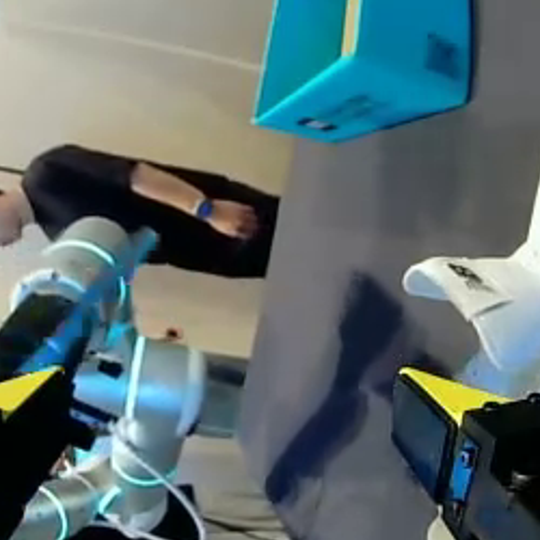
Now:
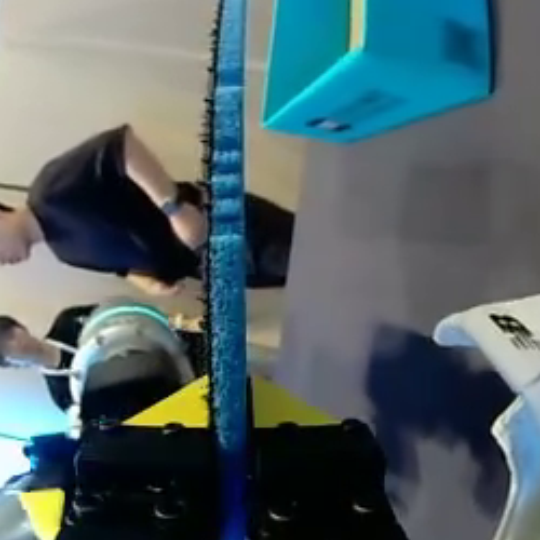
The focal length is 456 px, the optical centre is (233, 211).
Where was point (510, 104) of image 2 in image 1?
[483, 112]
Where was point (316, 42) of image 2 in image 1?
[310, 47]
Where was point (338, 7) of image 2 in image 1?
[333, 16]
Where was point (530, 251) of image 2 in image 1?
[489, 237]
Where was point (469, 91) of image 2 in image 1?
[448, 99]
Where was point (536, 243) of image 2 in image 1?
[496, 231]
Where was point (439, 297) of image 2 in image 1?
hidden
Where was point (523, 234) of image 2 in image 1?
[488, 227]
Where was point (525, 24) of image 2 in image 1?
[502, 43]
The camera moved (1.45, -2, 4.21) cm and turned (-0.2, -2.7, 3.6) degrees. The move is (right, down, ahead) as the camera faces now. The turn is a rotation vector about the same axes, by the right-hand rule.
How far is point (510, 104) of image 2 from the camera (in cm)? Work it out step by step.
Same point in image 1: (483, 112)
Lens distortion: too large to triangulate
Depth by eye ≈ 34.0 cm
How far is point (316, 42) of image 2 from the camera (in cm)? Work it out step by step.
Same point in image 1: (310, 47)
Lens distortion: too large to triangulate
Depth by eye ≈ 71.7 cm
